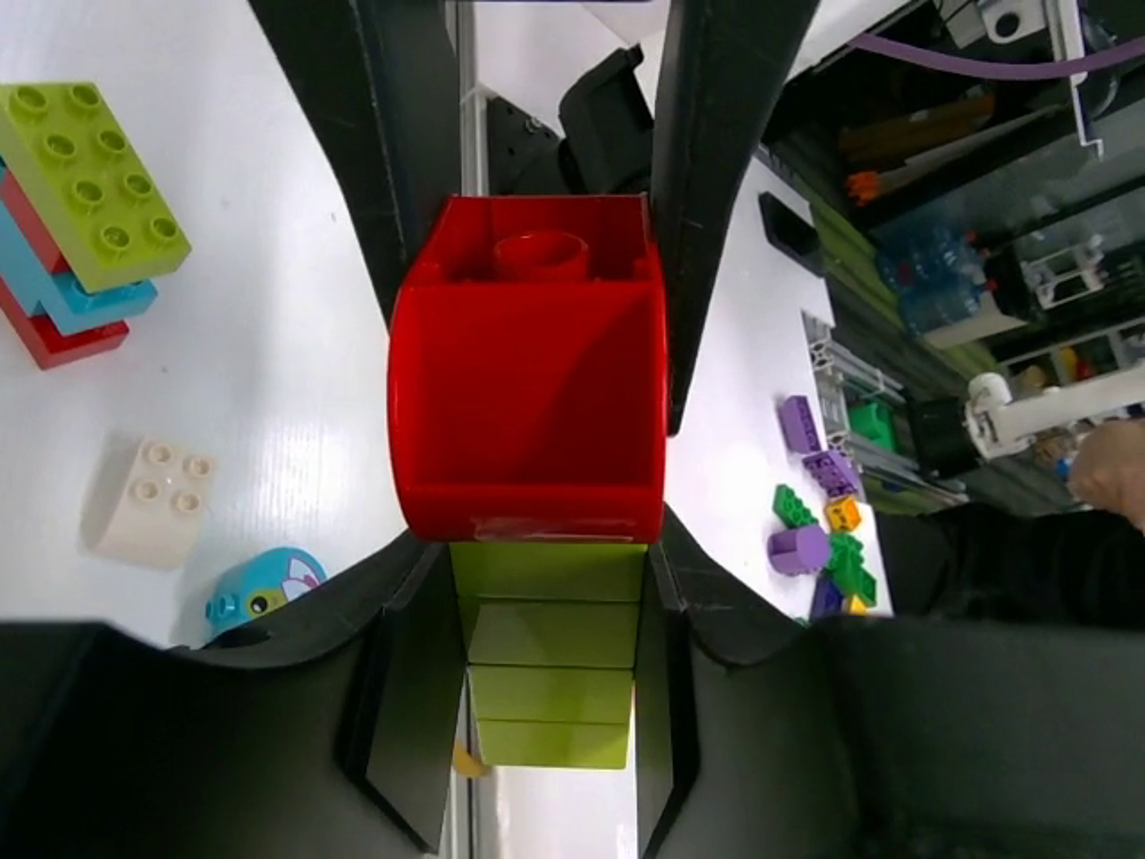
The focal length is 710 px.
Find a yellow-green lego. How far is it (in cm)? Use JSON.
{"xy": [68, 156], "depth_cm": 22.0}
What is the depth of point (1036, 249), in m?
4.036
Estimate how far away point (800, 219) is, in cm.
94.3
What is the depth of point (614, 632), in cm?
12.9
